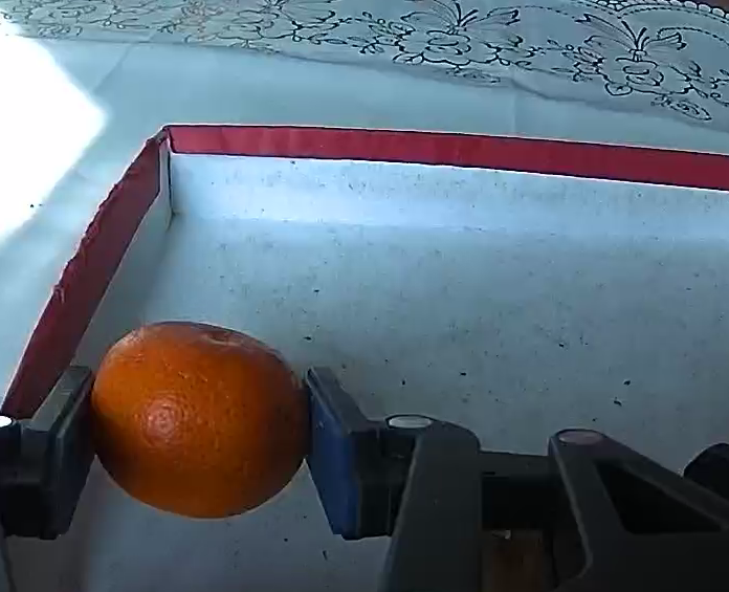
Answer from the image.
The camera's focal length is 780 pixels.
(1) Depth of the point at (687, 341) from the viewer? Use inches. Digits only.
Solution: 9.4
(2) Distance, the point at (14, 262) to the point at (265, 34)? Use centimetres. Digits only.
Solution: 25.1
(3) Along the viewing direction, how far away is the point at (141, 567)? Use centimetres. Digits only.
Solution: 15.8
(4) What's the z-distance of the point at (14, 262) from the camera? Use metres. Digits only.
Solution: 0.239
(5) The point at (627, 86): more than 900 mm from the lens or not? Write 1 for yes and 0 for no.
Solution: 0
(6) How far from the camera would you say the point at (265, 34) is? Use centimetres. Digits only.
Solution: 43.7
